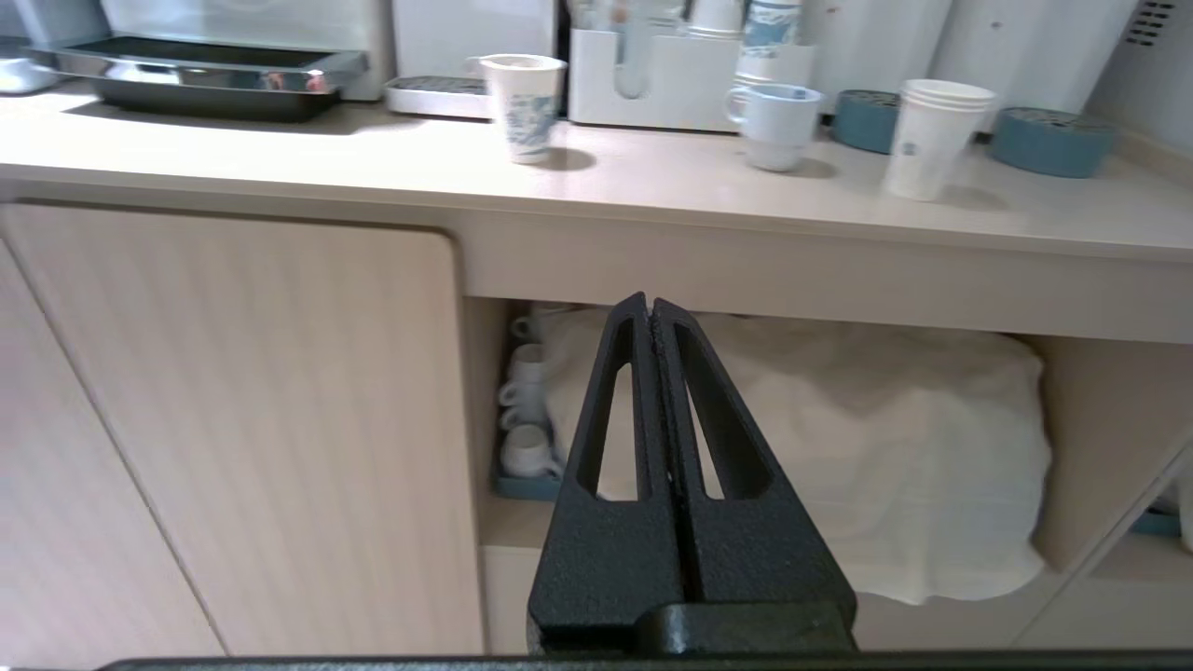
[request] Sweeping the gripper from the image's left edge toward its right edge, which object does it meet first, the cup or the white mug? Format: JSON
[reply] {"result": "the white mug"}
[request] In image pixel coordinates, with x growing rightward, does the white mug have a smaller x value than the cup? Format: JSON
[reply] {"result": "yes"}
